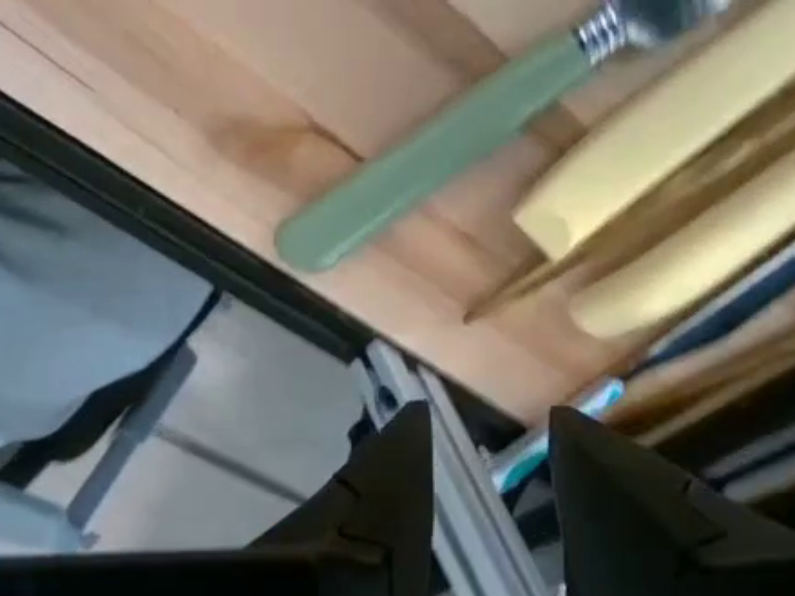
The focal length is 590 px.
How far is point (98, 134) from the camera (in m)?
0.163
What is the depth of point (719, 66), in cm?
12.7
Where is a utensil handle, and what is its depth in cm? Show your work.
Location: (484, 118)
Edges: (418, 133), (450, 177)
Apparent size = sqrt((450 - 418)**2 + (177 - 133)**2) = 54 px
Actual size ~ 1.3 cm
Depth = focal length * actual size / apparent size = 590 * 1.3 / 54 = 14.2 cm
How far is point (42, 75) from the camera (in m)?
0.153
